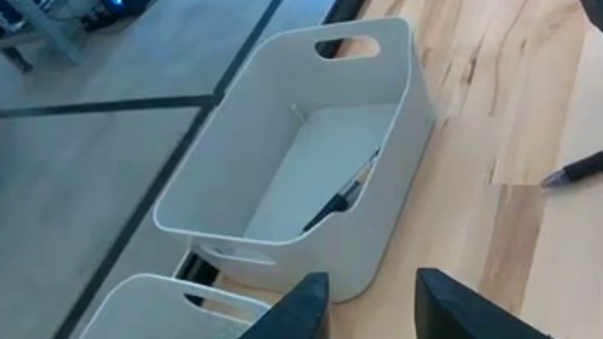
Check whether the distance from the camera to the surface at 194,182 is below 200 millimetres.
No.

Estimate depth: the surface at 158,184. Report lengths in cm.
213.5 centimetres.

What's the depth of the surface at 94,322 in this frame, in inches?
13.1 inches.

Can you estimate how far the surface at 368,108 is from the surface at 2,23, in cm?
362.0 centimetres.

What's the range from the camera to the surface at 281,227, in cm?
43.2 centimetres.

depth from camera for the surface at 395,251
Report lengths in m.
0.370 metres.

